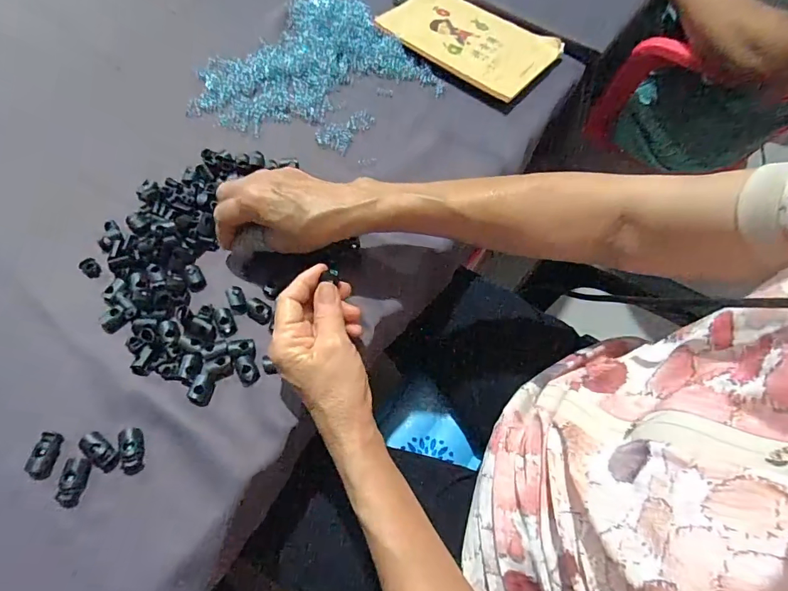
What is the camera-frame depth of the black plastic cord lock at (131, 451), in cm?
31.6
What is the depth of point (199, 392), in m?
0.334
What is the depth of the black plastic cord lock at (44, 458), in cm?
30.7
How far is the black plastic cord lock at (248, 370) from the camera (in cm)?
34.7
